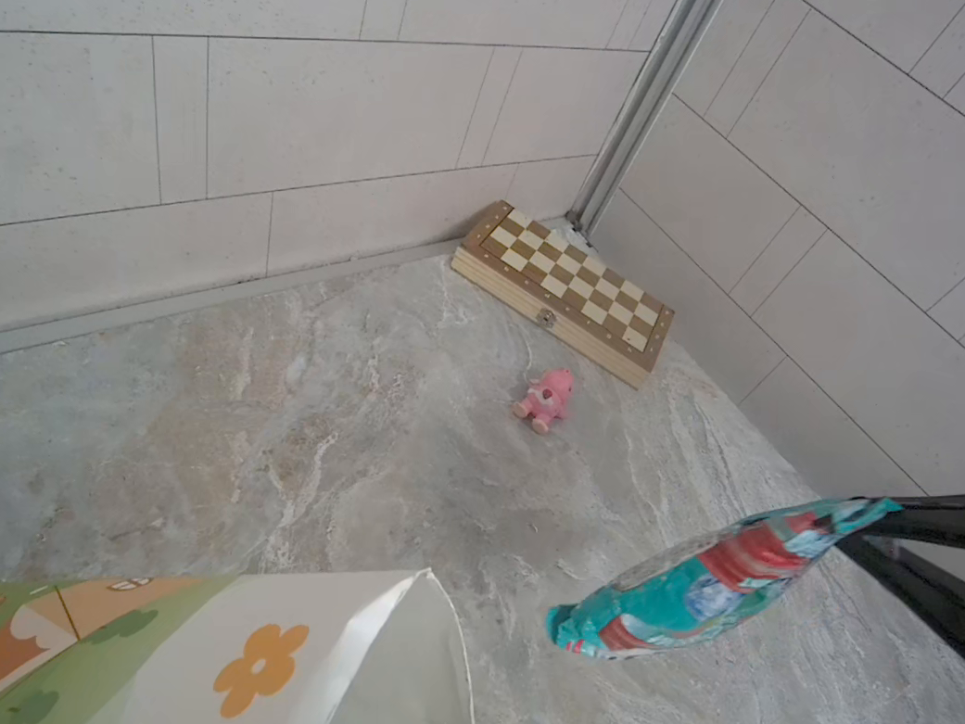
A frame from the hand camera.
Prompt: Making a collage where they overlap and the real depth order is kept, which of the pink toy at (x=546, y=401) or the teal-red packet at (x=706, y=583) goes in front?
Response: the teal-red packet

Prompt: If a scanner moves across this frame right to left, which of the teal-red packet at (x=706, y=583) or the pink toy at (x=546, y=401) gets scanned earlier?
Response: the teal-red packet

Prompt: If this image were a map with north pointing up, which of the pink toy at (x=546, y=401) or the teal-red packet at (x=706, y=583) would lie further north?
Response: the pink toy

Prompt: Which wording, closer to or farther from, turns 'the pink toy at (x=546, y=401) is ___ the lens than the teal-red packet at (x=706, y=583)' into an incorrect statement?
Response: closer to

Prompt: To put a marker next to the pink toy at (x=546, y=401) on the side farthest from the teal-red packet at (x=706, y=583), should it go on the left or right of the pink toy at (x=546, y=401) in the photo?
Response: left

